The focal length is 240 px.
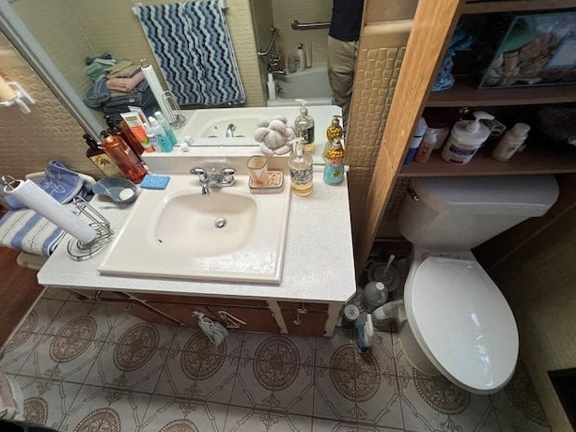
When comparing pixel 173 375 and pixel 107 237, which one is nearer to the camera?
pixel 107 237

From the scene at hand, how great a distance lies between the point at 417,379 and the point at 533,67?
125 cm

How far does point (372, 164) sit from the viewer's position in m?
0.91

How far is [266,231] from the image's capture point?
0.76 metres

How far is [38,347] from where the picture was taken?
1.31m

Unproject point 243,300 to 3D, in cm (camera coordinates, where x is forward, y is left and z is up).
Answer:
(83, 15, -29)

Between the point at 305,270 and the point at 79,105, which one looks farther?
the point at 79,105

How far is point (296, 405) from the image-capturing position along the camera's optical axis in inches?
42.3

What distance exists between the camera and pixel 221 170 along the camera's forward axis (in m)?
0.91

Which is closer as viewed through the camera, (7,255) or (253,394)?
(253,394)

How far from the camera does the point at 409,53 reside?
568 mm

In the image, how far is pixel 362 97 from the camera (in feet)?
2.34

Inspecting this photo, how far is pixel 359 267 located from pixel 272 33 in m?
1.06

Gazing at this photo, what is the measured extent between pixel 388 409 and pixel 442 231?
32.4 inches

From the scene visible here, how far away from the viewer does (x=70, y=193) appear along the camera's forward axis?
958mm

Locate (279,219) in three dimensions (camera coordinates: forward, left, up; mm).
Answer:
(784, 27, -10)

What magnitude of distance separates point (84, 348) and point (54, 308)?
377mm

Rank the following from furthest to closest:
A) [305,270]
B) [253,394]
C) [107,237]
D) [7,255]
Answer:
1. [7,255]
2. [253,394]
3. [107,237]
4. [305,270]

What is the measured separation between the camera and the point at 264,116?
2.88ft

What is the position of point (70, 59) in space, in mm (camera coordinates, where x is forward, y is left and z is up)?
(756, 690, 498)

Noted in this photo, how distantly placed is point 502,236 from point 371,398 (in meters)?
0.99

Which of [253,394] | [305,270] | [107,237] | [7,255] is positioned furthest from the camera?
[7,255]

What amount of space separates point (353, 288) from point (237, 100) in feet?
2.48
